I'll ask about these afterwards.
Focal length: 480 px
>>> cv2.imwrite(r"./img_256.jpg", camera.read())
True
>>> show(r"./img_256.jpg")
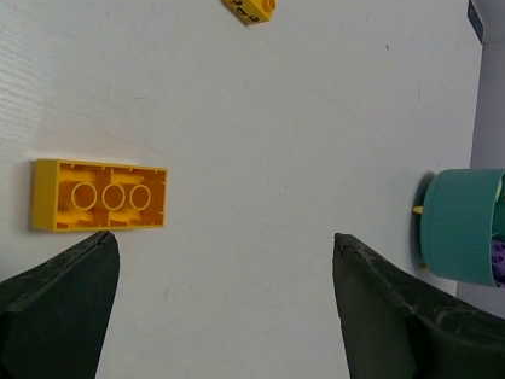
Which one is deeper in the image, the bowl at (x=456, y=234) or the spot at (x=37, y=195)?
The bowl at (x=456, y=234) is the farther one.
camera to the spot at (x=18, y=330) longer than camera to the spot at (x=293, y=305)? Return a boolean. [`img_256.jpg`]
False
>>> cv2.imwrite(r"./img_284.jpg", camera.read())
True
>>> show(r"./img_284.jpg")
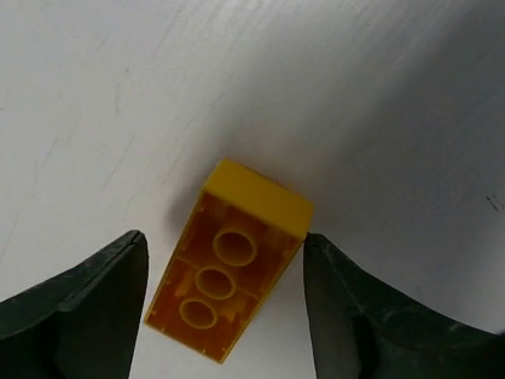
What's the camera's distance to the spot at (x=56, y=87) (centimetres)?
Somewhere near 15 cm.
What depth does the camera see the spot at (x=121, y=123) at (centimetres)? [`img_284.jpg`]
Roughly 15 cm from the viewpoint.
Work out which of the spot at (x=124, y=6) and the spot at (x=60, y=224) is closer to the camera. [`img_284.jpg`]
The spot at (x=124, y=6).
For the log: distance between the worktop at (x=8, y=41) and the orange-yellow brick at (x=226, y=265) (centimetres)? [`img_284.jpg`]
It comes to 10 cm.
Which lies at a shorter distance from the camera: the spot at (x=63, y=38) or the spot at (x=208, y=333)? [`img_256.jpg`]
That's the spot at (x=63, y=38).
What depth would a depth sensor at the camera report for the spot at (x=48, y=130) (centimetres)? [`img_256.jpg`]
22 cm, roughly.
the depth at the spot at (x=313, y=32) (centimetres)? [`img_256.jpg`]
Its depth is about 40 cm.
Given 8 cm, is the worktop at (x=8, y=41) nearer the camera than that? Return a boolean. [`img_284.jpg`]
False
